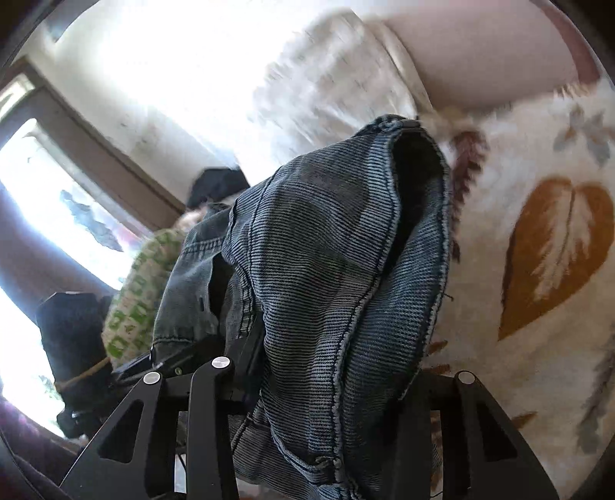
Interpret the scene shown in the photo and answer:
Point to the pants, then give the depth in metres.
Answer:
[338,246], 0.099 metres

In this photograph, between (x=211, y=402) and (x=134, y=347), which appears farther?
(x=134, y=347)

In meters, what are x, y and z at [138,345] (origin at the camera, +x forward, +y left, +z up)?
(0.372, 0.344, -0.184)

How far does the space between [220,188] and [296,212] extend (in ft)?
1.84

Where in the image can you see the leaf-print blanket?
(538, 250)

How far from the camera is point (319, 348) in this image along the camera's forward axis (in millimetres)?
87

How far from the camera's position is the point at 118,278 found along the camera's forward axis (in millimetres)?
891

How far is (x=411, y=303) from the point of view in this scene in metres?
0.07

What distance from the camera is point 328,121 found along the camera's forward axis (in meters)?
0.30

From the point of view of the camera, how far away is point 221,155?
3.031 ft

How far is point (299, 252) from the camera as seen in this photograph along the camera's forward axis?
0.10 m

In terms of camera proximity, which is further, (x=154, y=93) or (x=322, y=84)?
(x=154, y=93)

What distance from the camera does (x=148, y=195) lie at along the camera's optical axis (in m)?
1.03

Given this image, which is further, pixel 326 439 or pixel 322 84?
pixel 322 84

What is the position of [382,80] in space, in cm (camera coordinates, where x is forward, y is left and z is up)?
(26.2, -11.3, 25.7)

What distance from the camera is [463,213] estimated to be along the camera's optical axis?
0.612 ft

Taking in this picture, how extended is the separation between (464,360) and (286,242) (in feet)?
0.46

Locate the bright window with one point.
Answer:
(39, 200)

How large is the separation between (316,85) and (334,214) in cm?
32.2

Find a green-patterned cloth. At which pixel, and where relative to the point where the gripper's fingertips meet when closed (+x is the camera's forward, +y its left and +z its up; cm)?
[138, 292], offset (27.8, 35.5, -4.0)

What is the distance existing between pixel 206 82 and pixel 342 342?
0.94 metres
